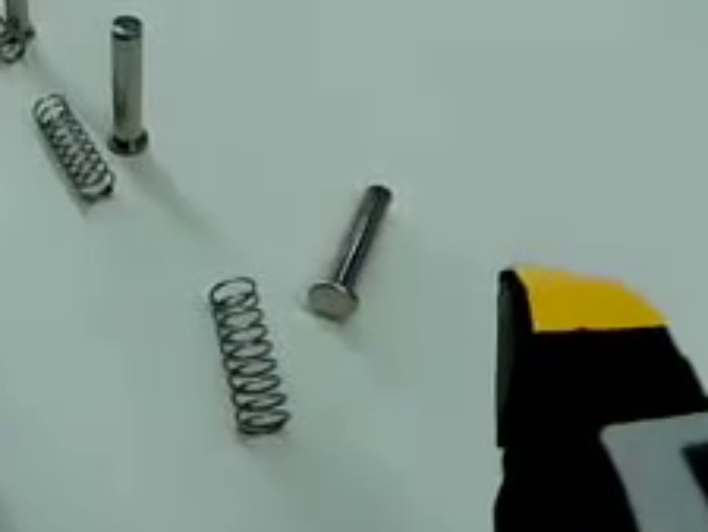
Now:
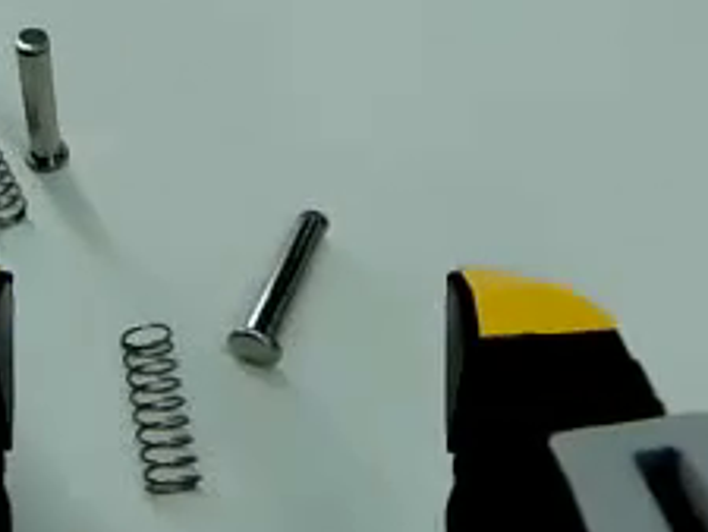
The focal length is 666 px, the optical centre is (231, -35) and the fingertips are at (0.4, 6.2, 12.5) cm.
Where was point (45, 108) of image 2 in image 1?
[132, 94]
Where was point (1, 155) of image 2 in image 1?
[87, 137]
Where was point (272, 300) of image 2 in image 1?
[353, 257]
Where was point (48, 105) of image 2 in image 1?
[134, 91]
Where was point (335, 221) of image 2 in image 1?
[395, 196]
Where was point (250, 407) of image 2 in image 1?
[327, 359]
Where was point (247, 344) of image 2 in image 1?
[327, 296]
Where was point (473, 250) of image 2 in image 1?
[527, 243]
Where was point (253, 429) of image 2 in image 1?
[330, 381]
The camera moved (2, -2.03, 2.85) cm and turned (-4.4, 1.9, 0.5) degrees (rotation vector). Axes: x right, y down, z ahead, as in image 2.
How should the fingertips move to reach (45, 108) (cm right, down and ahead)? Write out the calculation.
In image 1: (132, 94)
Lens distortion: too large to triangulate
Depth by eye ≈ 22.3 cm
Right of the camera ≈ -6.5 cm
Down from the camera ≈ 5.0 cm
From the fingertips = (right, down, depth) - fingertips = (-6.5, 5.0, 22.3) - (0.4, 6.2, 12.5) = (-6.9, -1.2, 9.8) cm
Would closing now pinch that exact spot? no
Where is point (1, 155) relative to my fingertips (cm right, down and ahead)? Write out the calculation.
In image 1: (87, 137)
Lens distortion: too large to triangulate
Depth by eye ≈ 23.1 cm
Right of the camera ≈ -8.6 cm
Down from the camera ≈ 7.1 cm
From the fingertips = (right, down, depth) - fingertips = (-8.6, 7.1, 23.1) - (0.4, 6.2, 12.5) = (-9.0, 0.9, 10.6) cm
Would closing now pinch that exact spot? no
